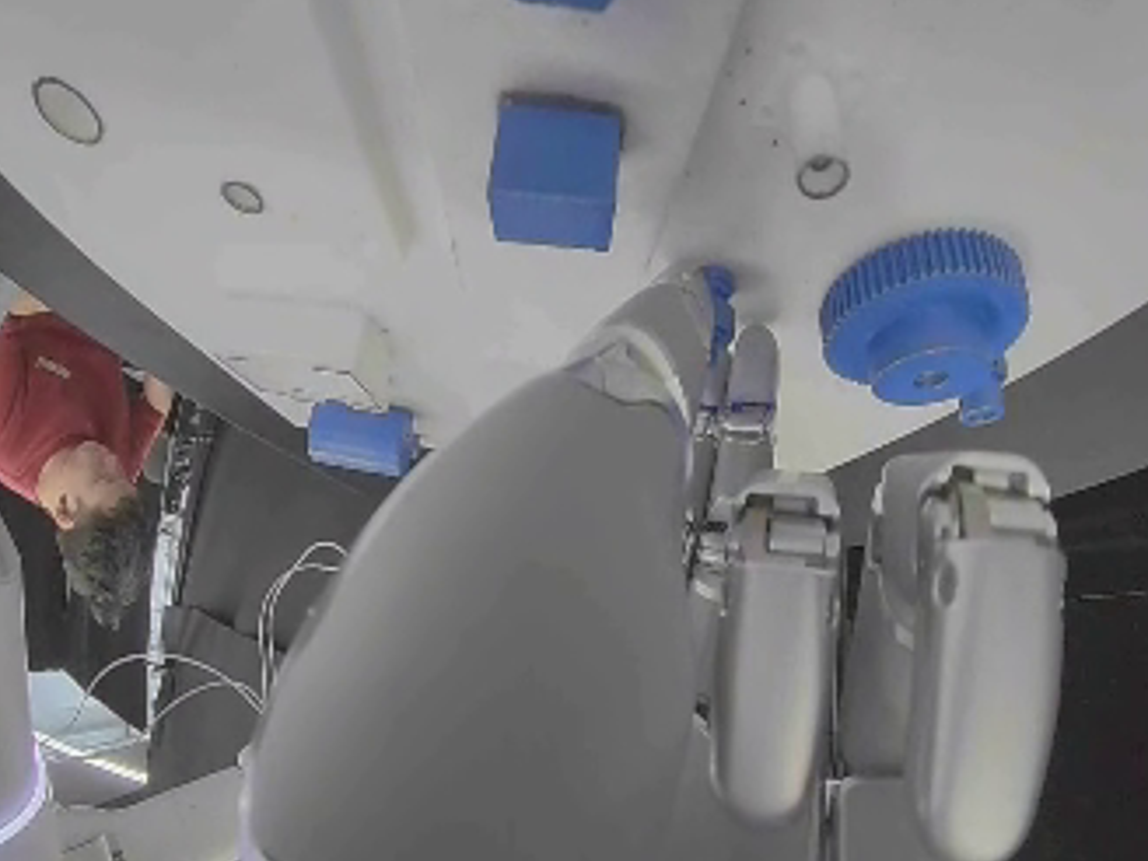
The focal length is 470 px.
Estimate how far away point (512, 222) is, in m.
0.077
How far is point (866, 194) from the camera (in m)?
0.090
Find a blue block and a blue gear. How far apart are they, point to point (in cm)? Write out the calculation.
Blue block: at (554, 162), depth ~ 7.3 cm
Blue gear: at (922, 320), depth ~ 9.9 cm
Difference in the image plane ~ 9.3 cm
Depth difference = 9.9 - 7.3 = 2.6 cm
Total distance = sqrt(difference in the image plane**2 + depth difference**2) = sqrt(9.3**2 + 2.6**2) = 9.7 cm
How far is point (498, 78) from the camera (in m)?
0.073
